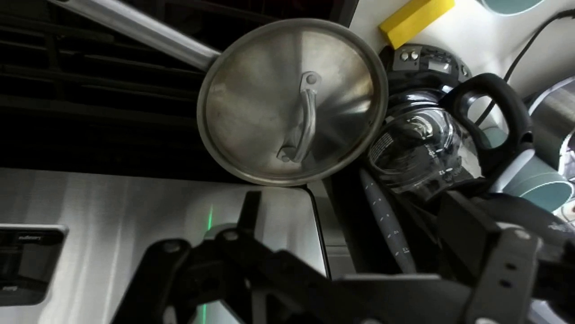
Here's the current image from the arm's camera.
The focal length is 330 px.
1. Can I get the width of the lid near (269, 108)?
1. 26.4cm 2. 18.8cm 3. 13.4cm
2
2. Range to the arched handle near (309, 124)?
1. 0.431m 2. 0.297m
2
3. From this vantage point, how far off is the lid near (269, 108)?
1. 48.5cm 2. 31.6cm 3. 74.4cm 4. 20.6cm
2
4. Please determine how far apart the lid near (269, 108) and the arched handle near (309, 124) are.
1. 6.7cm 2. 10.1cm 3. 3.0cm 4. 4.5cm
4
